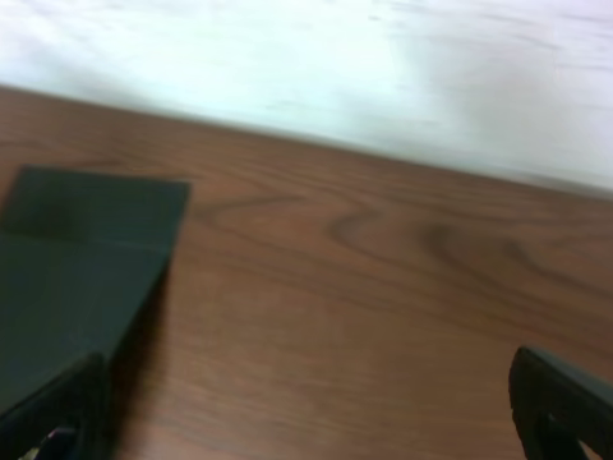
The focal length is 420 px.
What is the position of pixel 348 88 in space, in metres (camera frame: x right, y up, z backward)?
(0.041, 0.141, -0.413)

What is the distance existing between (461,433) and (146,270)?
1.021ft

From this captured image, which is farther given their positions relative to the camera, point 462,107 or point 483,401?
point 462,107

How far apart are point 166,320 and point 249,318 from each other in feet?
0.254

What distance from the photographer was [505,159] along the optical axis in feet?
1.433

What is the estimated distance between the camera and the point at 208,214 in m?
0.425

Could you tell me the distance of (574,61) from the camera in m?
0.339

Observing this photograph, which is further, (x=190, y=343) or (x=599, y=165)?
(x=599, y=165)

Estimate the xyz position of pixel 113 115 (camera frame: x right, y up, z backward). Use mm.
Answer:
(-228, 135, -483)

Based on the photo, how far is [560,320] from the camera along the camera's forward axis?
0.368m

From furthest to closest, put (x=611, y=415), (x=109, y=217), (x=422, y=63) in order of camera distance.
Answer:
1. (x=109, y=217)
2. (x=422, y=63)
3. (x=611, y=415)

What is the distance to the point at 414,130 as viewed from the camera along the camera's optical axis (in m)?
0.435

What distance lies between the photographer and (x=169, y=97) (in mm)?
479

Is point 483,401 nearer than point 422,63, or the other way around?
point 483,401

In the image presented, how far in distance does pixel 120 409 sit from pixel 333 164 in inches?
12.06

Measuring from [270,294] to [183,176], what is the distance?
0.536 feet

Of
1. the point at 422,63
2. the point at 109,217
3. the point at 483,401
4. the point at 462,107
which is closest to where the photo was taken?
the point at 483,401

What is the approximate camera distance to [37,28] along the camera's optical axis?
43.8 cm

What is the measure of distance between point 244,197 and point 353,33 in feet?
0.614

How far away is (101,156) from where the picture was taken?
460 mm

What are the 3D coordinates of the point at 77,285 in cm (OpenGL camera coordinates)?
(-20.9, -5.1, -37.5)

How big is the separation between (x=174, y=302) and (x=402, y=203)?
24.3 cm

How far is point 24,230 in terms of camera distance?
42.2 centimetres
